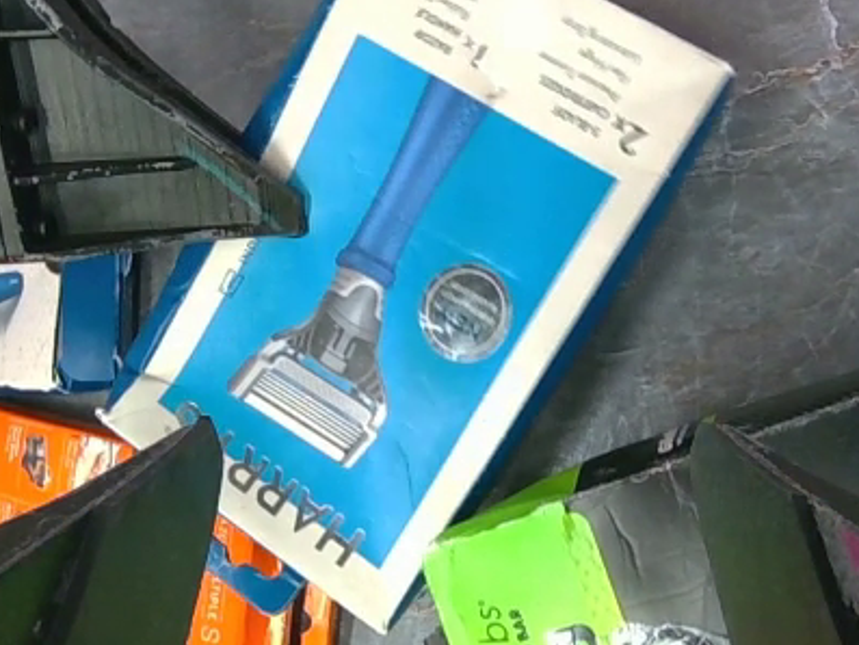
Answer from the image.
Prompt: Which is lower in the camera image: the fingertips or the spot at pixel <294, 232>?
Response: The fingertips.

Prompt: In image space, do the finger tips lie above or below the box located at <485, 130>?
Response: Below.

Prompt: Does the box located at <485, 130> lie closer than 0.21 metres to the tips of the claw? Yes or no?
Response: Yes.

